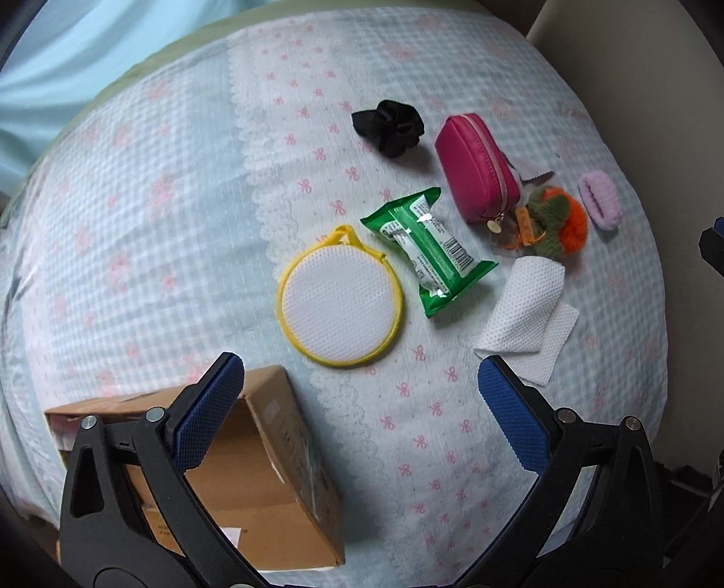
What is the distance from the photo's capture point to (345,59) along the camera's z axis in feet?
0.982

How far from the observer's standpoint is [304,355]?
0.248 metres

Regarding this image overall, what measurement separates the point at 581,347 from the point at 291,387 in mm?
337

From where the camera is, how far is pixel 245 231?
0.857 feet

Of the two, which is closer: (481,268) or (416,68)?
(481,268)

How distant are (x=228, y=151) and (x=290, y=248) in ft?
0.478

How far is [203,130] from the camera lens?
0.274 m

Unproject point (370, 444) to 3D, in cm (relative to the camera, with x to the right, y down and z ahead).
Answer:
(0.9, 16.2, 23.9)

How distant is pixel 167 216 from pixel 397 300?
0.885 ft

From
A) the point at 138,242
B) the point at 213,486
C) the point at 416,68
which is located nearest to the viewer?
the point at 213,486

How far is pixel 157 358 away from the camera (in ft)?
0.773

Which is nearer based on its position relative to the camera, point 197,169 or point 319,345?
point 319,345

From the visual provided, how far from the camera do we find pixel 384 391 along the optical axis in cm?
24.7

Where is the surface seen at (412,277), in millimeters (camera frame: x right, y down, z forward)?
(48, -1, 264)

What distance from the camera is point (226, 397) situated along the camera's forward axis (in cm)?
9.4

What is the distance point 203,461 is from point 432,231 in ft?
1.088

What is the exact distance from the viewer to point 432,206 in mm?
275

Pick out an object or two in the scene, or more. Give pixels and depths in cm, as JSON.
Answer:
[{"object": "cardboard box", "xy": [254, 471], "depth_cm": 22.0}, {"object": "magenta zip pouch", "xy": [477, 167], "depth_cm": 21.4}, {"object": "black scrunchie", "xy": [388, 126], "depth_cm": 24.2}, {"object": "green wipes packet", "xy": [428, 251], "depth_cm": 22.2}]
